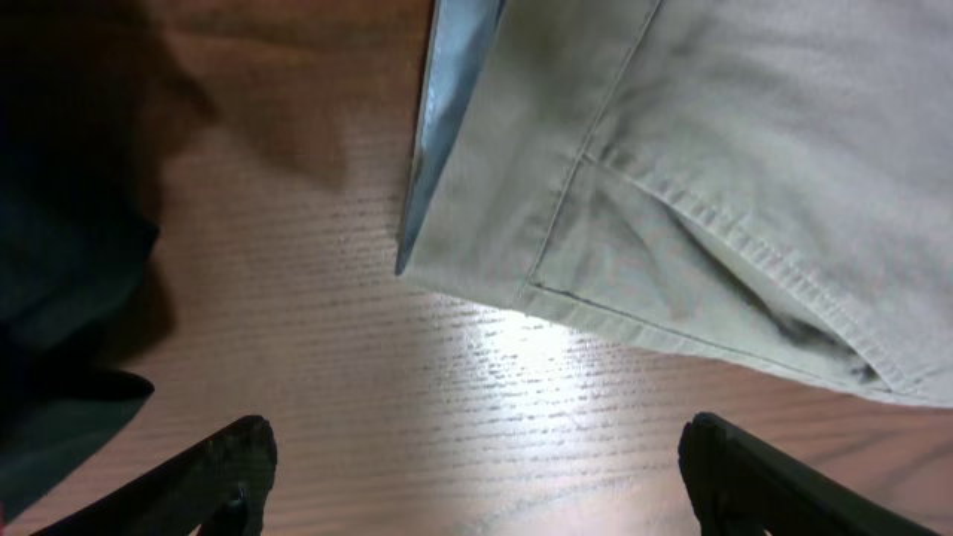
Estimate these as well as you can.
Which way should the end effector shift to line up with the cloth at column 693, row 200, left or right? right
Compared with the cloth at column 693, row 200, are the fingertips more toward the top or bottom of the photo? bottom
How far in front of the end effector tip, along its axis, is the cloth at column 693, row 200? 7.7 centimetres
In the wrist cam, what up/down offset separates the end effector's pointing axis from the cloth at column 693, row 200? up: 2.4 centimetres
